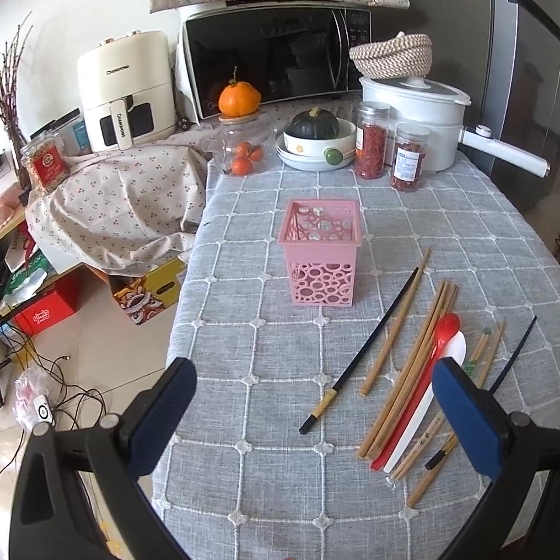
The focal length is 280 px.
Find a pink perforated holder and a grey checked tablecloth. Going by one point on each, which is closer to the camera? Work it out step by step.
Pink perforated holder: pixel (321, 257), depth ≈ 26.6 cm
Grey checked tablecloth: pixel (242, 459), depth ≈ 20.9 cm
Depths: 20.9 < 26.6
Closer to the camera: grey checked tablecloth
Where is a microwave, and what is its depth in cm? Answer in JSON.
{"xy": [275, 52], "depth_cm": 46.4}
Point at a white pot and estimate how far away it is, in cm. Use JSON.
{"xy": [412, 117], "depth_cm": 42.3}
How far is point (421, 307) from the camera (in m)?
0.316
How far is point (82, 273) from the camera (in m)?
0.819
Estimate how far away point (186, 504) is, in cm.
17.1
